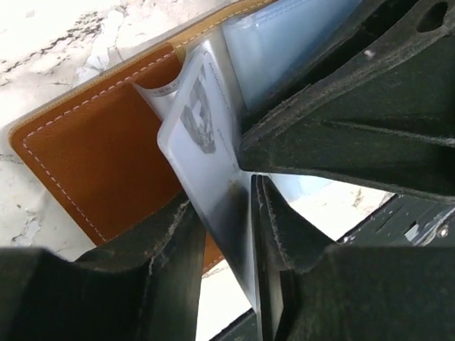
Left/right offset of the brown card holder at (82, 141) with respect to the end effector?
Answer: The off-center distance of the brown card holder at (82, 141) from the gripper centerline is 4.7 centimeters left.
